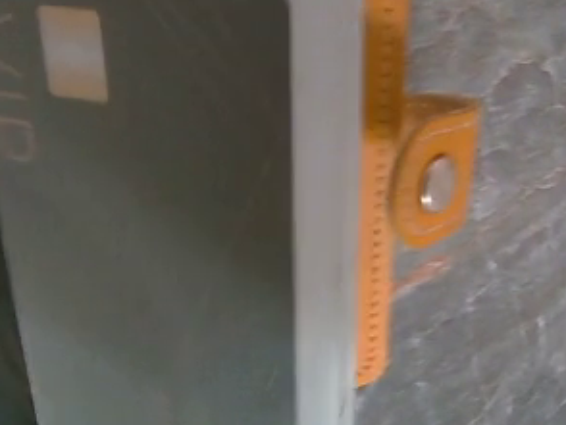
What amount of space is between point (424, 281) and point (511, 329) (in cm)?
4.5

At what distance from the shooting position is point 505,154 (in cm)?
18.2

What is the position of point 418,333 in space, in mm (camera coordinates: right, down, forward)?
(34, 31, 190)

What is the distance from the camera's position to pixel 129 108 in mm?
99

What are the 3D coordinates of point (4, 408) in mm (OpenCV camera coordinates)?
(-43, 31, 124)

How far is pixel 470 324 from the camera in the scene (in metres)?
0.200

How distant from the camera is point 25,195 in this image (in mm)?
108

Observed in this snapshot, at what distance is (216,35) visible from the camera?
0.090 meters

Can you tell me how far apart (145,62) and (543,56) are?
0.115m

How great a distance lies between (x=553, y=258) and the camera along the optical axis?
8.28 inches

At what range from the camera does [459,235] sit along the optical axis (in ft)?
0.601

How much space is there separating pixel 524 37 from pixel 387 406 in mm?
98

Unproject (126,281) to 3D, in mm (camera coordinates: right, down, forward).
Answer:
(-22, 10, 111)

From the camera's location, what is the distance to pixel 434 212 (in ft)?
0.411

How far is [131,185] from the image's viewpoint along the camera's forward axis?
0.104 m

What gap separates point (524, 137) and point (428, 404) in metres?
0.076
